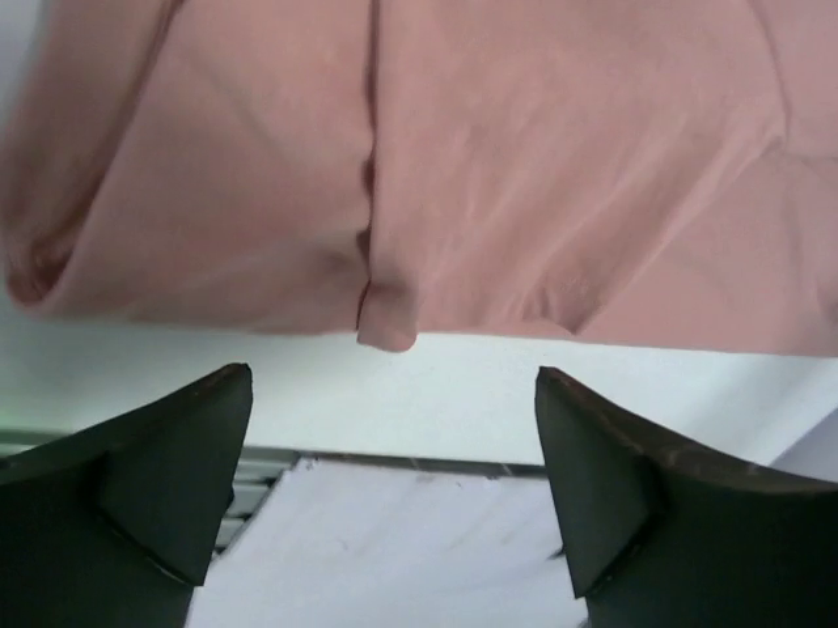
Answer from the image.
Input: I need to center on the pink t-shirt seen at (x=524, y=170). Shift left or right?
Output: right
Input: What forward distance along the approach axis separates the fingertips from the pink t-shirt seen at (x=524, y=170) in cm? Just the number.
Output: 9.9
